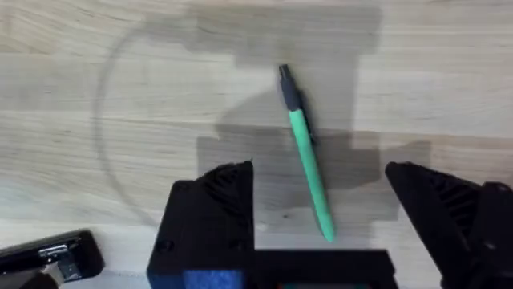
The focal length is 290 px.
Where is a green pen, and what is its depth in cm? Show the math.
Position in the image: (301, 129)
Edges: (284, 64), (331, 241)
Span in the image = √((331 − 284)² + (241 − 64)²) = 183 px
True span ≈ 14.7 cm
Distance from the camera = focal length × true span ÷ span in the image = 290 × 14.7 ÷ 183 = 23.3 cm
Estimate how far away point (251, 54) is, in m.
0.21
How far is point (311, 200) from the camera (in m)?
0.24
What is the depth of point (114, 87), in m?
0.22
